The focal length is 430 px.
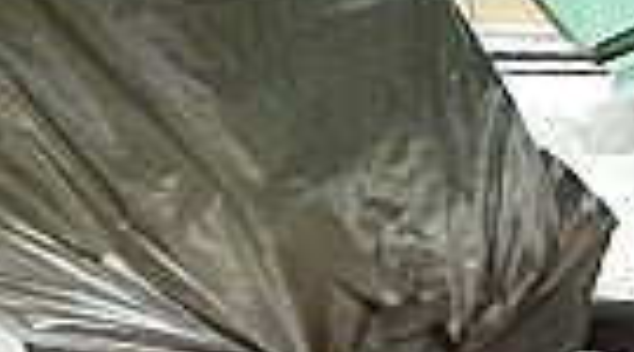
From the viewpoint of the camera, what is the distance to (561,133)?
3.838 ft

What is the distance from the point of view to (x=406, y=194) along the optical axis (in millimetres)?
137

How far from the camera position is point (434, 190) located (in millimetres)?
139

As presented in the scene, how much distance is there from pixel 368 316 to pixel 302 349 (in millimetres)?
24

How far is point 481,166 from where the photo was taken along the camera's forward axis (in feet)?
0.475

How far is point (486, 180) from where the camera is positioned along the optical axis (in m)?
0.144

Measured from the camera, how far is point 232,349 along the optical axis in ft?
0.470

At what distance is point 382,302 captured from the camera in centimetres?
13.6

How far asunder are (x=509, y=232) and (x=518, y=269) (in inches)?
0.56

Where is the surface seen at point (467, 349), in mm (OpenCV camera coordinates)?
(51, 59, 142)

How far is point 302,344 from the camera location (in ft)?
0.442

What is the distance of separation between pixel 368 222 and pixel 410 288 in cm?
2.6

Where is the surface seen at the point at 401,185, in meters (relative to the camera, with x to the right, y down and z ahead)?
(0.027, 0.003, 0.137)

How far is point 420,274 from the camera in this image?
5.40 inches

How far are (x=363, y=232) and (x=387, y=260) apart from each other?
1.2 centimetres

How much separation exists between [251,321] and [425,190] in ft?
0.234

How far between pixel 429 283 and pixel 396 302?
0.012 m

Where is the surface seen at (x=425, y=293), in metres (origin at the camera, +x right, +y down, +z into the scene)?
(0.035, 0.038, 0.138)
